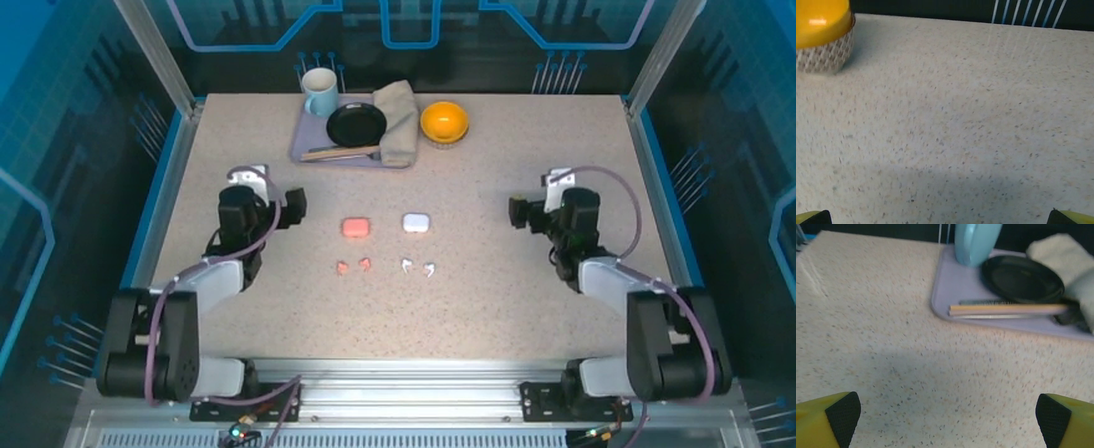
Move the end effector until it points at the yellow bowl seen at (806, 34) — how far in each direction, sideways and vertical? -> left 13.8 centimeters, up 6.8 centimeters
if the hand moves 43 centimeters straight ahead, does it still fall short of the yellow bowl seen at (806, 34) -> no
